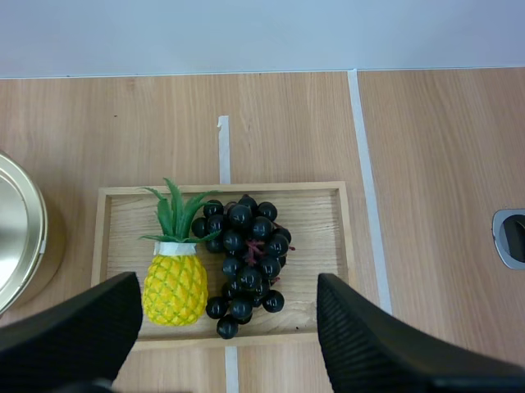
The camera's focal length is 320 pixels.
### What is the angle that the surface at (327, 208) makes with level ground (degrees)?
1

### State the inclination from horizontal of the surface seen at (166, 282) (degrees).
6

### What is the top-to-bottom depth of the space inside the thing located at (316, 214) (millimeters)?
15

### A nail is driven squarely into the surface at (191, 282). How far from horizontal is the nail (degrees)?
56

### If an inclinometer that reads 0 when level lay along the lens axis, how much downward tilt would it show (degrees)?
76

